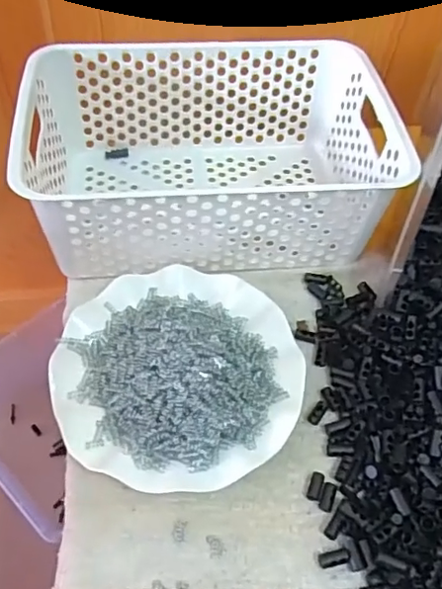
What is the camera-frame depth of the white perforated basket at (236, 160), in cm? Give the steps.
Edges: (6, 168), (420, 158)
True size across the view ~ 37.6 cm
Size in the image = sqrt((420 - 6)**2 + (168 - 158)**2) = 414 px
Focal length ~ 560 px
Distance = focal length * true size / size in the image = 560 * 37.6 / 414 = 50.9 cm
